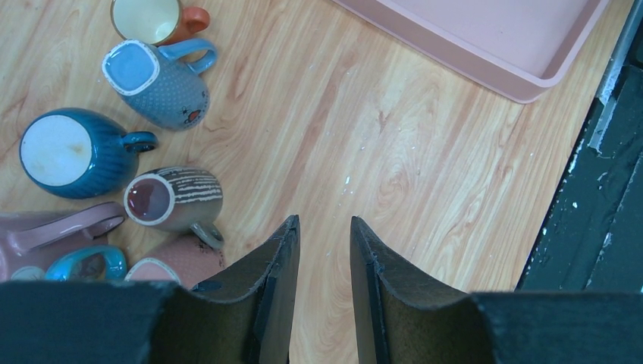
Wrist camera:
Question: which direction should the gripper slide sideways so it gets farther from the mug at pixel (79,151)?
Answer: right

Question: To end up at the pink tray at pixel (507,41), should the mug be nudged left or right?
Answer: right

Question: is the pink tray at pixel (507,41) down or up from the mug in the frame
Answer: up

